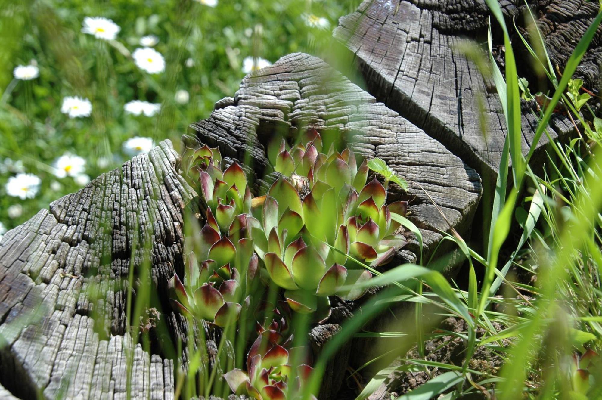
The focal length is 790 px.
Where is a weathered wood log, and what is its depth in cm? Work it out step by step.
Position in the image: (354, 123)
Opposite edges: (239, 90), (477, 196)
Size in the image = √((477 - 239)² + (196 - 90)²) = 261 px
True size ≈ 18.5 cm
Depth = focal length × true size / size in the image = 790 × 18.5 / 261 = 56.0 cm
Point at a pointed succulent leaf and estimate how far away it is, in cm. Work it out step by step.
Position in the image: (329, 215)
Opposite edges: (329, 189), (330, 244)
Size in the image = √((330 - 329)² + (244 - 189)²) = 55 px
True size ≈ 3.3 cm
Depth = focal length × true size / size in the image = 790 × 3.3 / 55 = 47.4 cm
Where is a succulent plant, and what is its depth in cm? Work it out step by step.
Position in the image: (216, 276)
Opposite edges: (201, 317), (229, 239)
Size in the image = √((229 - 201)² + (317 - 239)²) = 83 px
True size ≈ 4.9 cm
Depth = focal length × true size / size in the image = 790 × 4.9 / 83 = 46.6 cm
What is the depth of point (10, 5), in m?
0.370
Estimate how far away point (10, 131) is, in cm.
82.4
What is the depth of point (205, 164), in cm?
54.0
